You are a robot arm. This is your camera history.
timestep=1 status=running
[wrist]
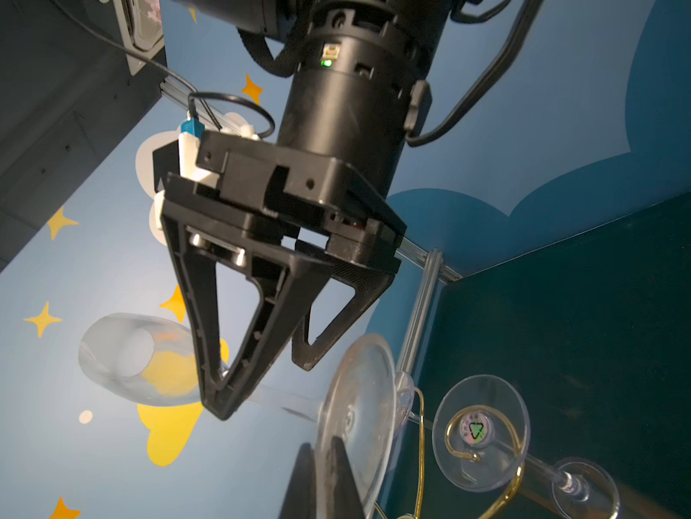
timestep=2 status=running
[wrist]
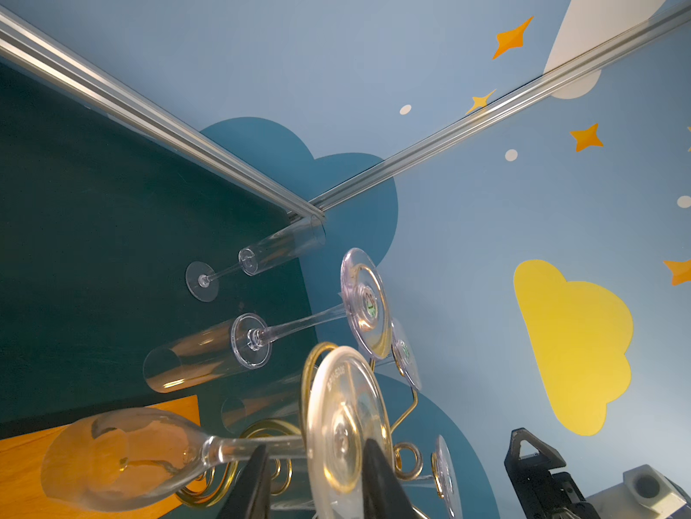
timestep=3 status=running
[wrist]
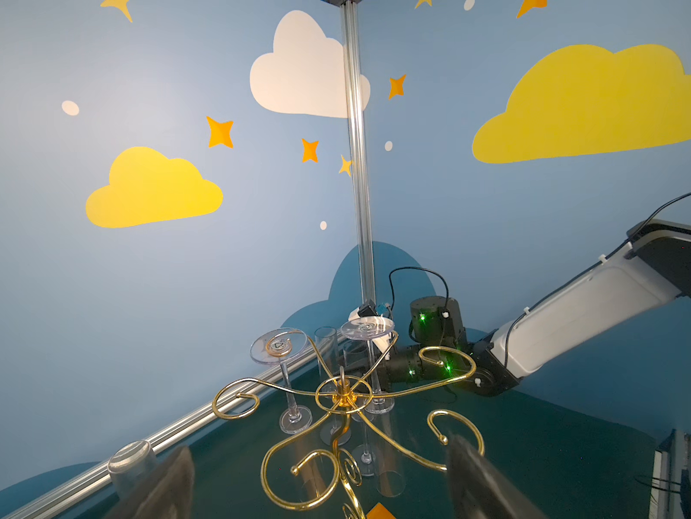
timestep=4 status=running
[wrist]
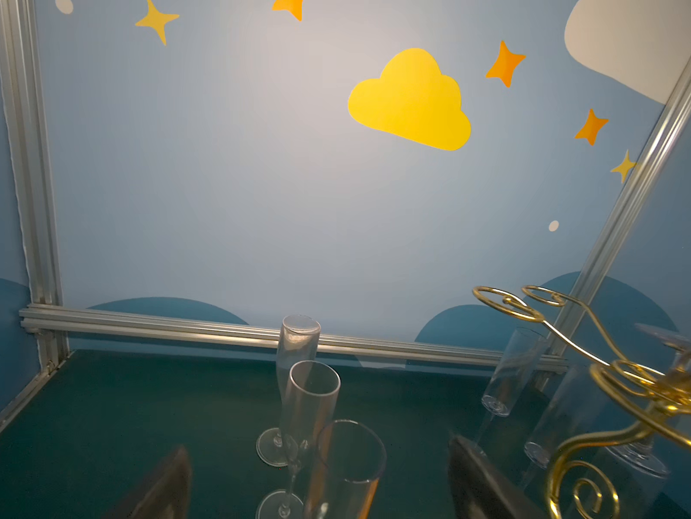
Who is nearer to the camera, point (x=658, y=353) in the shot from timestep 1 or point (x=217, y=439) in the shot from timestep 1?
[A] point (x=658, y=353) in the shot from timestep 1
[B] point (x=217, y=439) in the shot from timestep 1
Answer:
A
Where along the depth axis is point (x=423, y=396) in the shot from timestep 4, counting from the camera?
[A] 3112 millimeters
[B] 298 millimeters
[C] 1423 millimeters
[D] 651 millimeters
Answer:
D
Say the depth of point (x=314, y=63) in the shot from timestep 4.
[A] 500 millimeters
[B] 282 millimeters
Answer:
A
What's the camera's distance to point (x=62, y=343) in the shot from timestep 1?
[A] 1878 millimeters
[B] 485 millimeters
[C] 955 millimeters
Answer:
B
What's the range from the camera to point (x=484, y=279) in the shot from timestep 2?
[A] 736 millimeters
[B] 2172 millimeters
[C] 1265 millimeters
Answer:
A
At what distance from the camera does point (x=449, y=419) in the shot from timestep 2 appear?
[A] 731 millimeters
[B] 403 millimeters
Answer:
A
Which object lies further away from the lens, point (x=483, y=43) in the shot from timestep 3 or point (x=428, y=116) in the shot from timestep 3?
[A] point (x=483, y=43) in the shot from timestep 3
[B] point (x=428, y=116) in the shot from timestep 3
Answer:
B
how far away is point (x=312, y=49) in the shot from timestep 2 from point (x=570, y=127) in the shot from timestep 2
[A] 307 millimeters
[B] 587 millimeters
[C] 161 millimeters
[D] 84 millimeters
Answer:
B
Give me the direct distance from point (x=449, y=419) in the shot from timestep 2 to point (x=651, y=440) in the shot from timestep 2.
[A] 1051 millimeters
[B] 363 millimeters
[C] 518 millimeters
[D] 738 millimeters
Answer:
B
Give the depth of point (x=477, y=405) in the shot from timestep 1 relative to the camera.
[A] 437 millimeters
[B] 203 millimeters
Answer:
B
